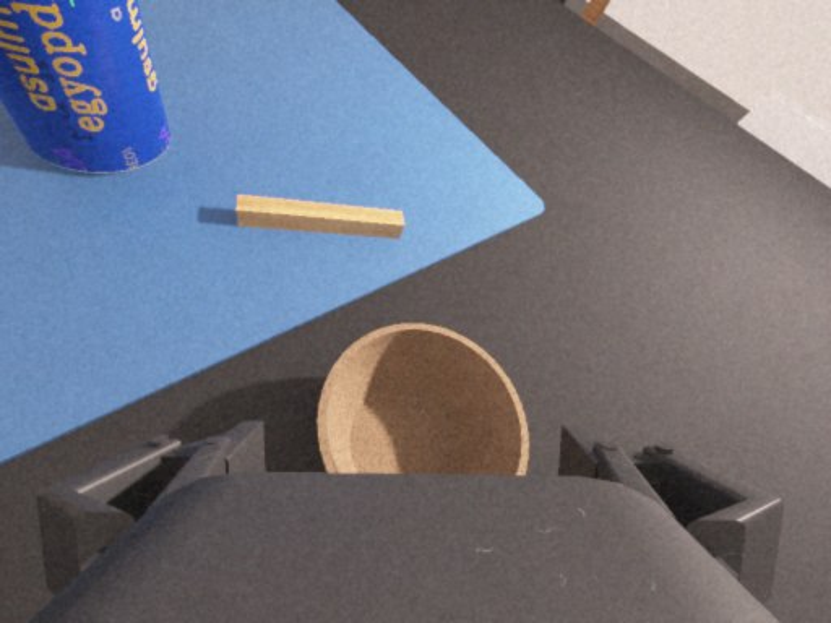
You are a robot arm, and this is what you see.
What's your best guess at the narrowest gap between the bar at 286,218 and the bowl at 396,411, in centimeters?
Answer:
9.5 centimeters.
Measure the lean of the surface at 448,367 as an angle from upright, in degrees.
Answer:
23°.
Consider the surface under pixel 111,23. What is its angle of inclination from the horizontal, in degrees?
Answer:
90°.
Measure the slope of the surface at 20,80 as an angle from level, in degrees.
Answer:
90°.
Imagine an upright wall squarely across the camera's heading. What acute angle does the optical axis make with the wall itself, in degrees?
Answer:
37°.
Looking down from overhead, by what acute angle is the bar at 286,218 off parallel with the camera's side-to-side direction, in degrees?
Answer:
10°.
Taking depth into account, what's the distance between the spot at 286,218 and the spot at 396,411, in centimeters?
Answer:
13.6 centimeters.
